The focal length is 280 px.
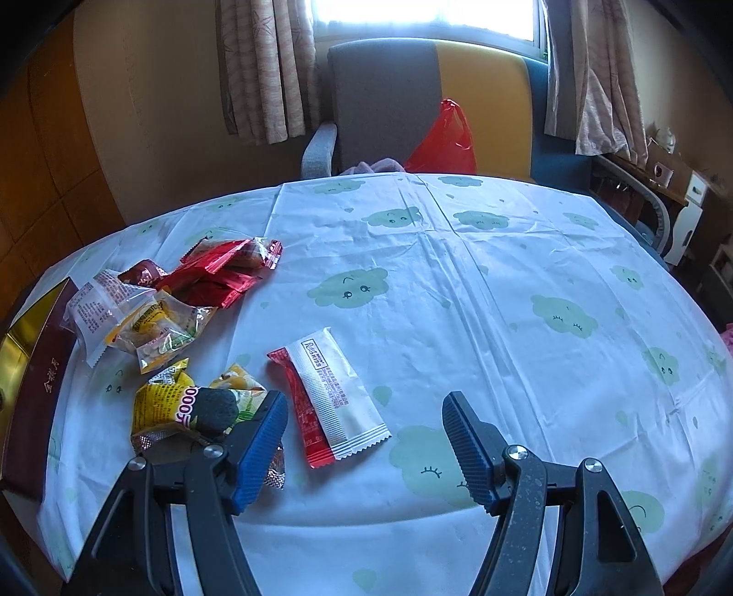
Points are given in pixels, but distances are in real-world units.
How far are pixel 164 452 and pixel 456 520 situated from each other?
0.595 feet

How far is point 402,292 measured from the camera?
0.22 metres

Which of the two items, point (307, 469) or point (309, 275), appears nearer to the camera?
point (307, 469)

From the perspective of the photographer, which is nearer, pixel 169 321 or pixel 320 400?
pixel 320 400

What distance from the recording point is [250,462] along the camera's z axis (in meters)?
0.07

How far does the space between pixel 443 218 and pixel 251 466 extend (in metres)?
0.30

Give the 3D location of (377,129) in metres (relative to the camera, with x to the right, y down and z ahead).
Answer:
(0.046, -0.665, 0.819)

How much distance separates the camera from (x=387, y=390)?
0.17m

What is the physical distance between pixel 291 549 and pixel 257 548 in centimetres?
1.9

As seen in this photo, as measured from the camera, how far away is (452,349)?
18.4 centimetres

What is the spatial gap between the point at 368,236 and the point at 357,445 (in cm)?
20.7

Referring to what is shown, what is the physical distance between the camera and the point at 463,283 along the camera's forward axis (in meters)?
0.23

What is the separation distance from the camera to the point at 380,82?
27.81 inches

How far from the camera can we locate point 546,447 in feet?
0.42

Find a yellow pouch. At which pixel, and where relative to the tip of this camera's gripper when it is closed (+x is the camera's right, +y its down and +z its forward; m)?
(183, 408), offset (-0.099, 0.012, -0.004)

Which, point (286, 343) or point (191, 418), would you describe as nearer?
point (191, 418)

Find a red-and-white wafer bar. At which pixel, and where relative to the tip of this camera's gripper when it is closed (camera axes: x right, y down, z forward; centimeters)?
[335, 394], offset (-1.7, 0.4, 2.1)

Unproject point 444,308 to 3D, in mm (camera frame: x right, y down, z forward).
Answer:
(61, -9, 210)

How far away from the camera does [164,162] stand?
41.30 inches
